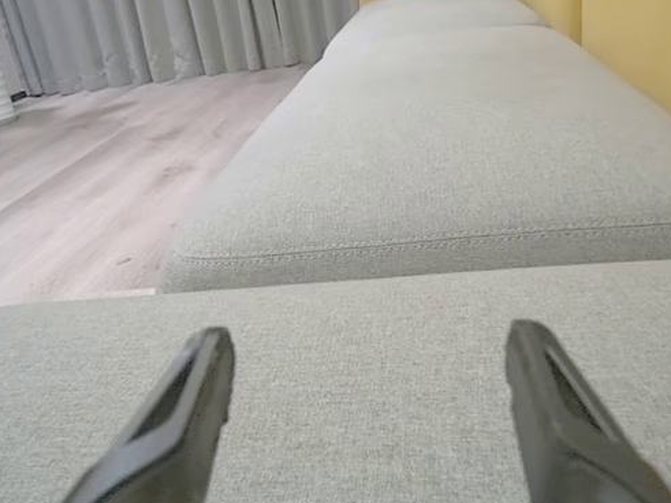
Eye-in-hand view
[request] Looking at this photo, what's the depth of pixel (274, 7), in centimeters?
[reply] about 352.4 cm
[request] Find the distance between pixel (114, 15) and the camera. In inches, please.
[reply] about 142.7 in
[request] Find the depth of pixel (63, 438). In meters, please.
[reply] about 0.297 m
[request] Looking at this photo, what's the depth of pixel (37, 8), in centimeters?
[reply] about 365.1 cm
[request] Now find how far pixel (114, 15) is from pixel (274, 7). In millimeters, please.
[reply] about 846 mm
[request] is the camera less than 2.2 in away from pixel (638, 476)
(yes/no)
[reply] no
